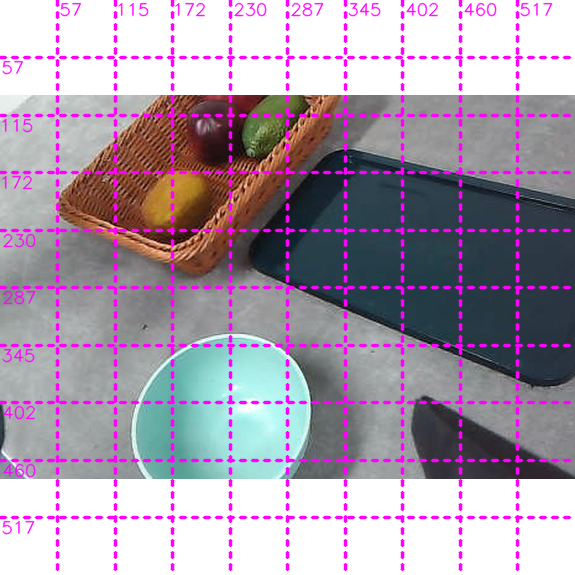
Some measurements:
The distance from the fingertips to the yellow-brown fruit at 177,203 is 15.8 inches.
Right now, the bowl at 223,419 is 11.7 inches from the gripper tips.
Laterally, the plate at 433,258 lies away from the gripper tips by 7.1 inches to the right.
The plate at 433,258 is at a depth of 17.6 inches.
